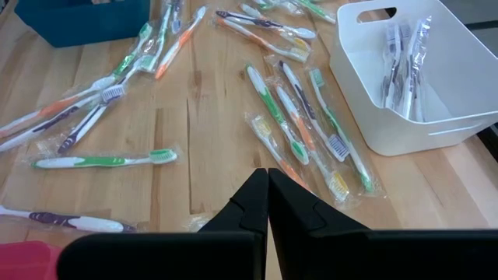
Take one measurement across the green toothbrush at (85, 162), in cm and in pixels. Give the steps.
True size ≈ 17.7 cm
Edges: (34, 167), (176, 155)
Size in the image = √((176 − 34)² + (167 − 155)²) = 143 px
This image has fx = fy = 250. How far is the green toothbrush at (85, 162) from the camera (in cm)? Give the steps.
Depth = focal length × true size / size in the image = 250 × 17.7 / 143 = 30.9 cm
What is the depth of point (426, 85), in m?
0.351
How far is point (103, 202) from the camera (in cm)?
28.4
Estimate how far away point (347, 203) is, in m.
0.268
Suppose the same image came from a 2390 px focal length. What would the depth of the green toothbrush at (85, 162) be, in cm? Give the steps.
Depth = focal length × true size / size in the image = 2390 × 17.7 / 143 = 295.8 cm
